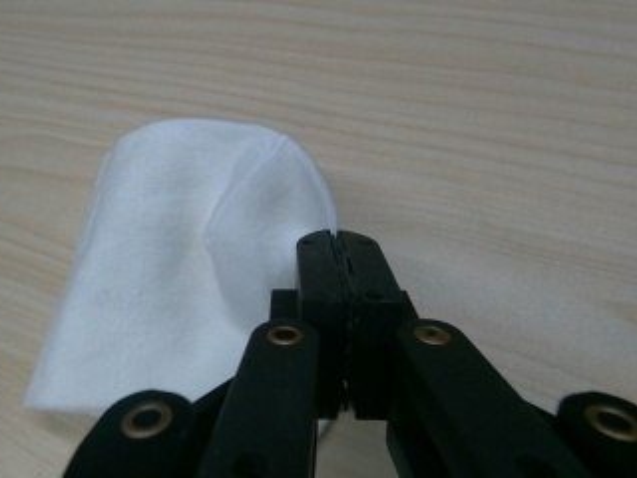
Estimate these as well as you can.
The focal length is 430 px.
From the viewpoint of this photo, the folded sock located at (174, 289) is 11.2 centimeters away.
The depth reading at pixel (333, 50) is 18.5 centimeters.
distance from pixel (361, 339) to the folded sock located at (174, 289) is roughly 5.9 centimeters
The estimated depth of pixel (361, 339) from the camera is 7.5 centimeters.
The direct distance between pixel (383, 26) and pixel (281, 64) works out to 4.8 centimeters.
